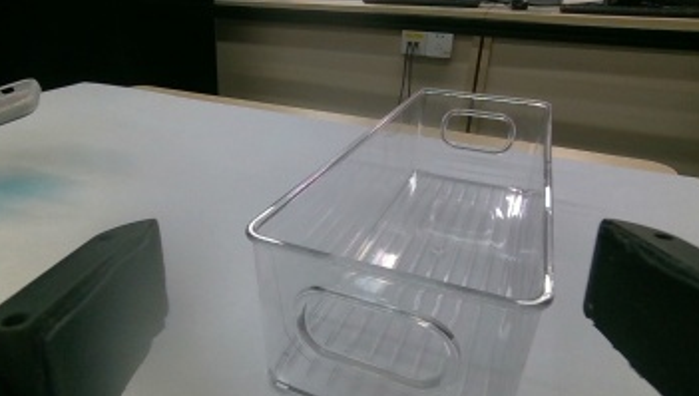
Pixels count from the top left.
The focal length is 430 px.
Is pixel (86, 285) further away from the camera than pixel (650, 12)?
no
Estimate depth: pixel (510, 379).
134mm
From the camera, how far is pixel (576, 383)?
188mm
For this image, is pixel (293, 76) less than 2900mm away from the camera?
yes
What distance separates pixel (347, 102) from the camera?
1669mm
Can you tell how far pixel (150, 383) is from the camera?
180mm
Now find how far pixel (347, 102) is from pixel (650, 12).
991mm
